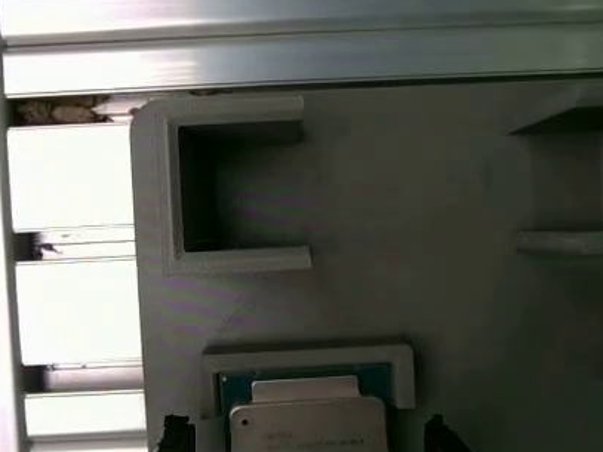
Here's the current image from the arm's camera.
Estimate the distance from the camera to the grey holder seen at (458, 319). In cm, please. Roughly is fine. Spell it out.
Seventeen centimetres
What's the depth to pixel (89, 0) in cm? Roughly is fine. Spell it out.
Seventeen centimetres
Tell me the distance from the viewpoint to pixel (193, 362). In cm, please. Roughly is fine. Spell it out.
Seventeen centimetres
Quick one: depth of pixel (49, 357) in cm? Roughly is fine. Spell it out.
Seventeen centimetres
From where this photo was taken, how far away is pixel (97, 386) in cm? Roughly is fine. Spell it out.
Seventeen centimetres
